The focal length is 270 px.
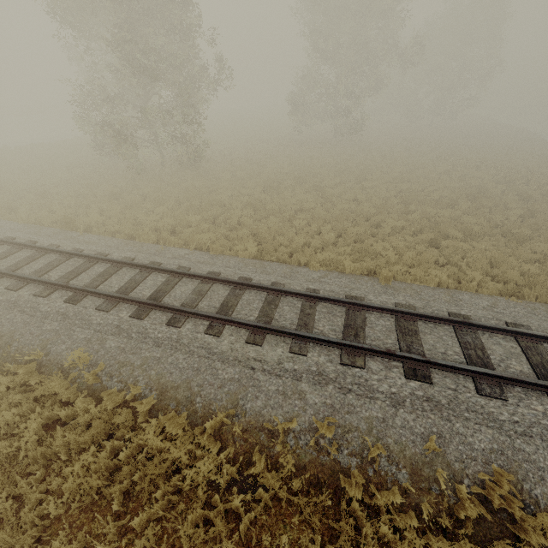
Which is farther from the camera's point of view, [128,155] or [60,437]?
[128,155]

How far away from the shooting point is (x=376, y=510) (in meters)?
4.59

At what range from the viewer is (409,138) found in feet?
102

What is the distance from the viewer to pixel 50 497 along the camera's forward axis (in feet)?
14.6

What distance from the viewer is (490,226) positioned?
1226cm

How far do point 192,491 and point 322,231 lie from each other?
10195 millimetres

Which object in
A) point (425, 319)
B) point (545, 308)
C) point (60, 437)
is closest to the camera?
point (60, 437)

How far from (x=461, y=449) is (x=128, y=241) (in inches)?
466

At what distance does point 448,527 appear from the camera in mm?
4402

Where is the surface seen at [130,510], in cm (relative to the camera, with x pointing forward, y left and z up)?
(457, 239, -395)

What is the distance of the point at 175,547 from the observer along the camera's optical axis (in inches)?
166

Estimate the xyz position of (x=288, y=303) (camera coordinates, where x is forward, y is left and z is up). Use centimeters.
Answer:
(780, -43, -84)

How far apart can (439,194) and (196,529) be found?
18707 millimetres

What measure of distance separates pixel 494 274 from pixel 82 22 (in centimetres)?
2328

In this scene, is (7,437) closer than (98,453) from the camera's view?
No

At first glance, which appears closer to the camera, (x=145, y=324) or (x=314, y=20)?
(x=145, y=324)

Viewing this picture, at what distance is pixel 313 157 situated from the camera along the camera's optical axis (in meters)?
23.8

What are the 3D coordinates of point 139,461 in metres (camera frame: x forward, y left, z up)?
(5.00, 2.46, -3.42)

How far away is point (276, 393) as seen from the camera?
572 centimetres

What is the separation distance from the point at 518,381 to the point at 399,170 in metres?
18.1

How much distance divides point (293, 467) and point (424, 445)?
94.3 inches

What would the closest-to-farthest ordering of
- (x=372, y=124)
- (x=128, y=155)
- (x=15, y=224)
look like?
(x=15, y=224) < (x=128, y=155) < (x=372, y=124)

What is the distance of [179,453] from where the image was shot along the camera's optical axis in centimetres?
487
